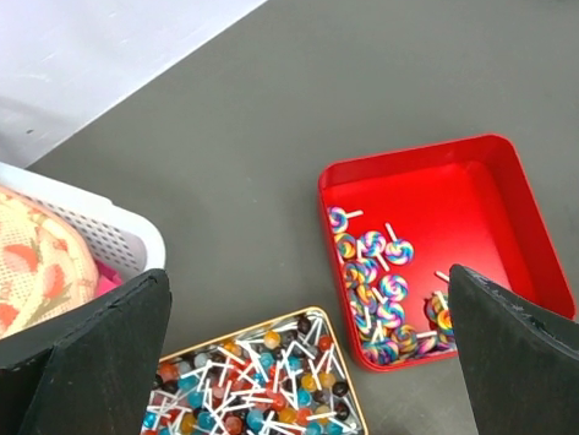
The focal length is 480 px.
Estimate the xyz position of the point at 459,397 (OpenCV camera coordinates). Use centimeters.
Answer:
(15.0, 15.9, 41.5)

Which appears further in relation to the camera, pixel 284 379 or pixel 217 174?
pixel 217 174

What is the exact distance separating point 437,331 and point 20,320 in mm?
338

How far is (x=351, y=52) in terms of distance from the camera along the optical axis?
0.541 metres

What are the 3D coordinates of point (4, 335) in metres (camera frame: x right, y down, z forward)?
(-0.208, 0.086, 0.352)

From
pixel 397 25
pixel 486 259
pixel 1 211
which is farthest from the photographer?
pixel 397 25

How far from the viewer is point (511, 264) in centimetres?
44.6

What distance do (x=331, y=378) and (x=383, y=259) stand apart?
0.391ft

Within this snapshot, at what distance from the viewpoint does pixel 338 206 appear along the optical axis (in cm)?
47.1

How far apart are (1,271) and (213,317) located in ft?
0.584

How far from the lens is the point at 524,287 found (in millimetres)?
437

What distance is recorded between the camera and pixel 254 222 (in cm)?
48.0

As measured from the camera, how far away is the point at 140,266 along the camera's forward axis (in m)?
0.433

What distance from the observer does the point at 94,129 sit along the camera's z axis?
526 mm

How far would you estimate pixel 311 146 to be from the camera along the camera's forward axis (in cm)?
50.4

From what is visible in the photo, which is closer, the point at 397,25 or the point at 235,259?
the point at 235,259

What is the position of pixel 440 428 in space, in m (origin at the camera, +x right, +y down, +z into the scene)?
(0.130, 0.182, 0.408)

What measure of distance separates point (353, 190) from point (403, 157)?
0.196 ft

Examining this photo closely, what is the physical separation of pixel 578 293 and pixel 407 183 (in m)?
0.190

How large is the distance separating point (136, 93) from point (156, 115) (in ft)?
0.126

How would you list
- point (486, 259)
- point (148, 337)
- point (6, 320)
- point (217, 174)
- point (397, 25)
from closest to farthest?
point (148, 337)
point (6, 320)
point (486, 259)
point (217, 174)
point (397, 25)

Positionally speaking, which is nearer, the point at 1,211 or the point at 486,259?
the point at 1,211

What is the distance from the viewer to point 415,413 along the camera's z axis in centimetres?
41.3
